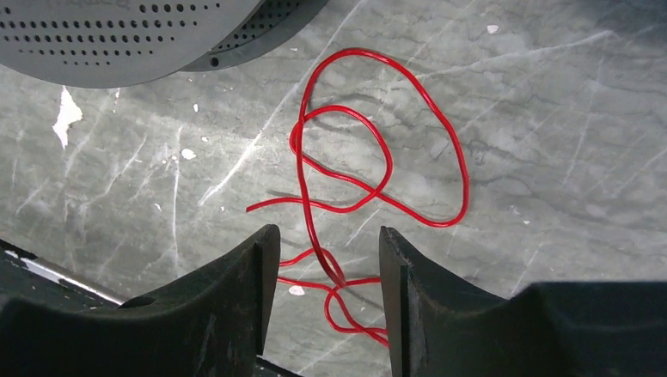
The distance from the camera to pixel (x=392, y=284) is 11 cm.
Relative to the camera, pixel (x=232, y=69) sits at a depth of 19 cm.
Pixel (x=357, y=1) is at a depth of 17 cm.
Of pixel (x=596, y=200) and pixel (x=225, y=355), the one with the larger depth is pixel (x=596, y=200).
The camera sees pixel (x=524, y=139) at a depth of 17 cm.
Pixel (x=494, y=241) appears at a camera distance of 20 cm.
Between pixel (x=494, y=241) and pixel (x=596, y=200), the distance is 5 cm.
